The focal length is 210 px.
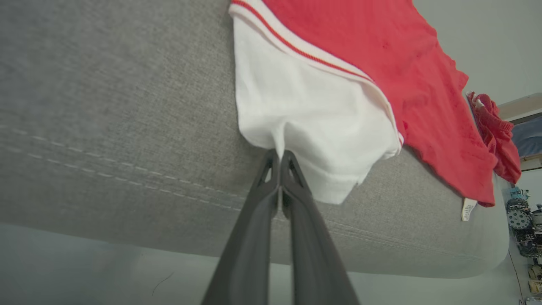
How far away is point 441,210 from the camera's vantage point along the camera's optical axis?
225 mm

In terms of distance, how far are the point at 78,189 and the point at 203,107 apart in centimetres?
6.6

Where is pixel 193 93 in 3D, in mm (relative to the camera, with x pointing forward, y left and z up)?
(98, 37, 25)

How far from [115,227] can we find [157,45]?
96 mm

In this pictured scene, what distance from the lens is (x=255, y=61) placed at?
115 millimetres

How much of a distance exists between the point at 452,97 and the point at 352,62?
0.23m

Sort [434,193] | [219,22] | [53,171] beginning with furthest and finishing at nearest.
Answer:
1. [434,193]
2. [219,22]
3. [53,171]

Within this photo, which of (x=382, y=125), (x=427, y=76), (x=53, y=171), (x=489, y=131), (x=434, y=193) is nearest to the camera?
(x=53, y=171)

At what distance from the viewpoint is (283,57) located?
4.78 inches

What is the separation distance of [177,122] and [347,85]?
10.7cm

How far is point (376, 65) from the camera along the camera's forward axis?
7.19 inches

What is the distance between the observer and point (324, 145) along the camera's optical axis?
107 mm

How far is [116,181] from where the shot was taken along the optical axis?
0.295 feet

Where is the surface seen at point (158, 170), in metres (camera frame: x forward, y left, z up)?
(0.094, 0.052, -0.012)

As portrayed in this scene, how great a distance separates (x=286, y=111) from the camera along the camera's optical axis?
0.386 feet

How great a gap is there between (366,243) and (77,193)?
19.3 cm

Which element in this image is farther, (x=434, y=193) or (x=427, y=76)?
(x=427, y=76)

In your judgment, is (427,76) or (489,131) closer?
(427,76)

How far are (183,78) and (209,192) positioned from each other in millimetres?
56

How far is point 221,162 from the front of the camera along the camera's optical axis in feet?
0.35

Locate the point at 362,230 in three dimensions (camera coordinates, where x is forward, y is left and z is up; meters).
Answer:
(0.163, -0.072, -0.067)

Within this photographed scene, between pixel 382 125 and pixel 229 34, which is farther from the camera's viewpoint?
pixel 382 125

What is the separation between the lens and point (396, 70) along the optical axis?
19.7 centimetres
